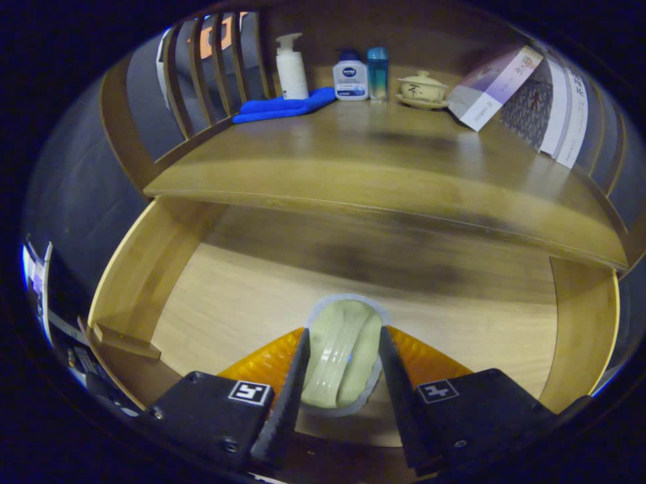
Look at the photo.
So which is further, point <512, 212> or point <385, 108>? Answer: point <385, 108>
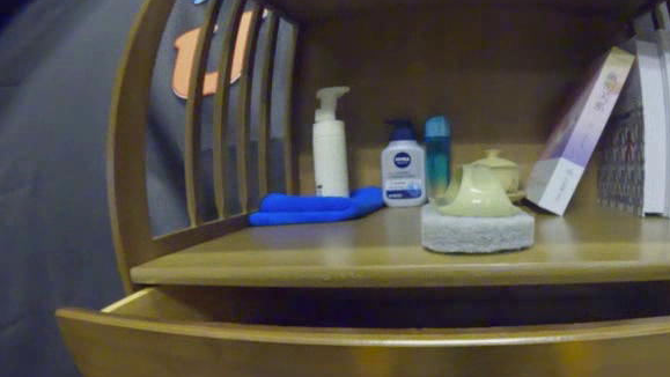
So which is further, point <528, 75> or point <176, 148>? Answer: point <176, 148>
